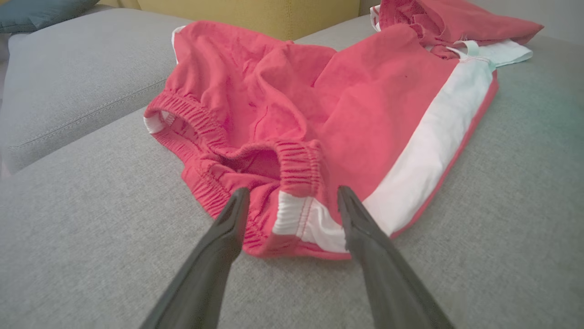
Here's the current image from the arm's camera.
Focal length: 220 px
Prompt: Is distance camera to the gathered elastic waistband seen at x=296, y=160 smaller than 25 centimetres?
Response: yes

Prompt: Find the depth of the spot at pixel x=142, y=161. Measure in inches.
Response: 7.5 inches

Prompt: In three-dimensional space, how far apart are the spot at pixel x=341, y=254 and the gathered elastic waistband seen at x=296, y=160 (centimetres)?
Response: 5.2 centimetres

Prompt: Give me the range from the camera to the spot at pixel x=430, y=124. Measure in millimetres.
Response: 165 millimetres

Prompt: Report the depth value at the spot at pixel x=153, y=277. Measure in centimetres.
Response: 12.3 centimetres

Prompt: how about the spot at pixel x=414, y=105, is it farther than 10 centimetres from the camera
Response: yes

